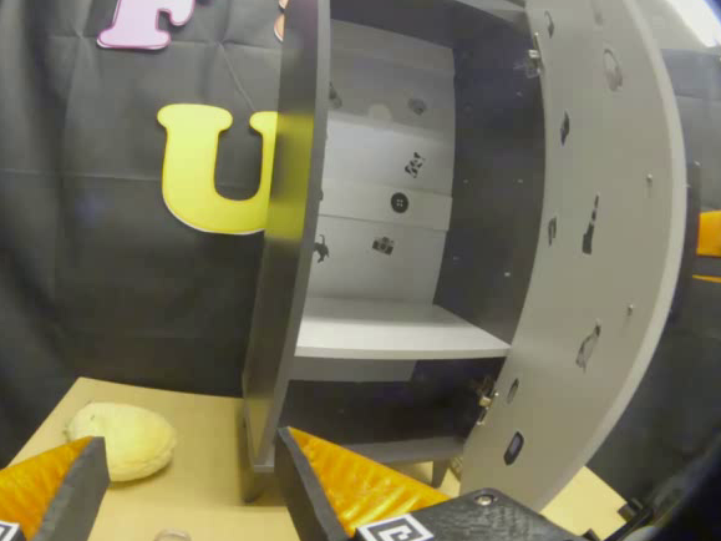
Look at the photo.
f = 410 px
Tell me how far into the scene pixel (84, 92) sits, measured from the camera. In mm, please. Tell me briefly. The range from the camera to pixel (84, 92) is 632 mm.
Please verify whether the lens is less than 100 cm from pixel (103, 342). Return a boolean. true
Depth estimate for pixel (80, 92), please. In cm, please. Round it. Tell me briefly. Along the camera's viewing axis, pixel (80, 92) is 63 cm out.
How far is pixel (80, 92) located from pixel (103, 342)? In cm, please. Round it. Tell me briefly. The segment joining pixel (80, 92) and pixel (103, 342) has a length of 66 cm.
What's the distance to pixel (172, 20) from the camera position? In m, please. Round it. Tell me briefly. From the lens, pixel (172, 20) is about 0.70 m away.
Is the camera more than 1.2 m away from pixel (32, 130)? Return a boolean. false
